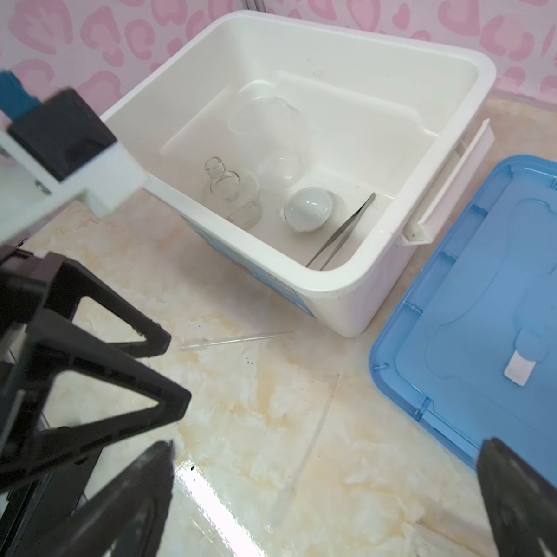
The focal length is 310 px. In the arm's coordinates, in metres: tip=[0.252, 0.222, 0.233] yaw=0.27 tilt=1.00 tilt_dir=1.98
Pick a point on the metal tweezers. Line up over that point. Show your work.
Metal tweezers: pixel (340, 231)
Spot straight below the gripper: (370, 465)
Offset right in the picture ~ -0.019 m
Offset up in the picture ~ 0.247 m
Picture right, in the arm's axes = (cos(yaw), sin(yaw)) = (cos(0.27), sin(0.27)) = (0.964, 0.267)
Picture up, in the arm's axes = (-sin(yaw), cos(yaw)) = (-0.267, 0.964)
Move = offset right * picture right + offset up * picture up = -0.019 * (0.964, 0.267) + 0.247 * (-0.267, 0.964) = (-0.084, 0.233) m
New position = tip + move = (0.252, 0.222) + (-0.084, 0.233) = (0.168, 0.455) m
Distance to move = sqrt((-0.084)**2 + 0.233**2) = 0.248 m
Lined up already (within 0.02 m)? 0.248 >= 0.02, so no
